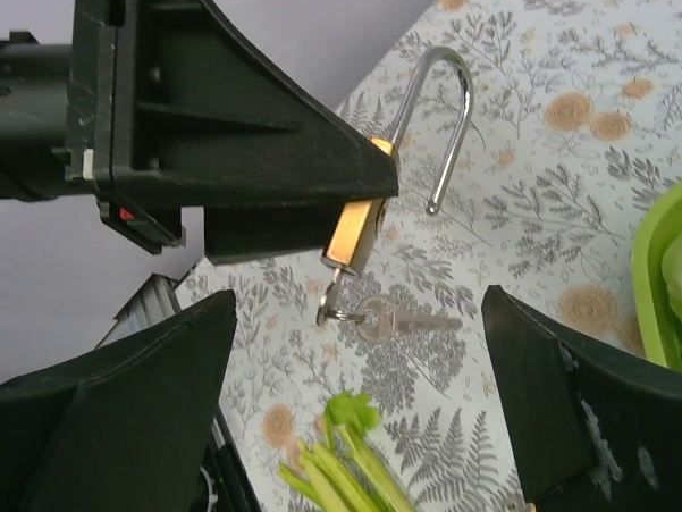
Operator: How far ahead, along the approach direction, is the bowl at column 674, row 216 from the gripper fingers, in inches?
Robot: 3.9 in.
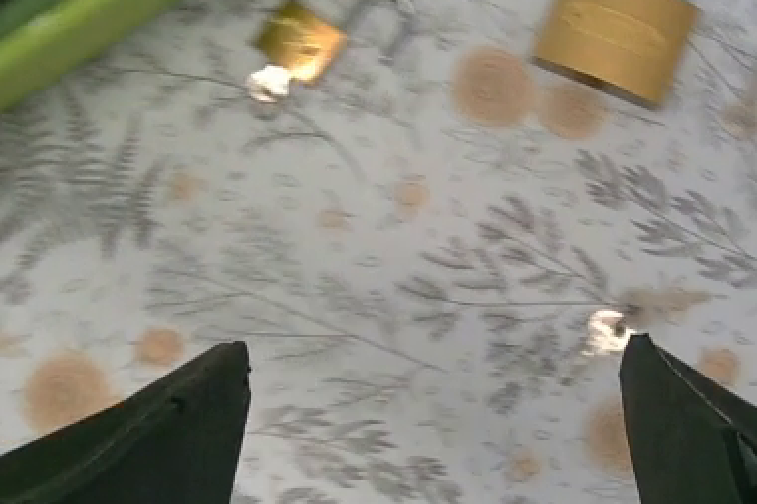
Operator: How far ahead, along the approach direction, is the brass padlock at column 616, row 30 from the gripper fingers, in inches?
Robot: 9.3 in.
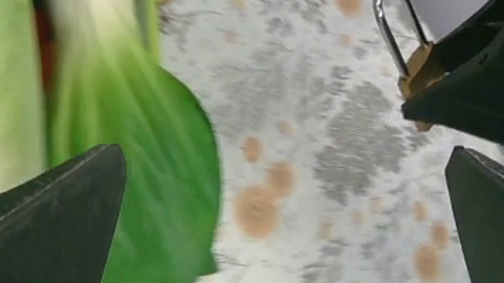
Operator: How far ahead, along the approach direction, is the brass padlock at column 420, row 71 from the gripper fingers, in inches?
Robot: 7.6 in.
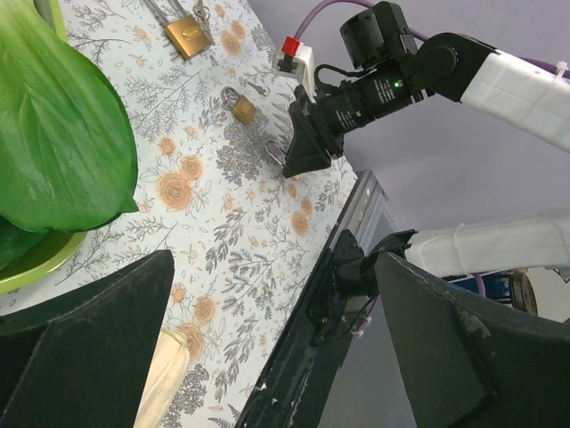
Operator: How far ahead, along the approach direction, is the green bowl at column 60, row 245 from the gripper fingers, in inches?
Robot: 2.2 in.
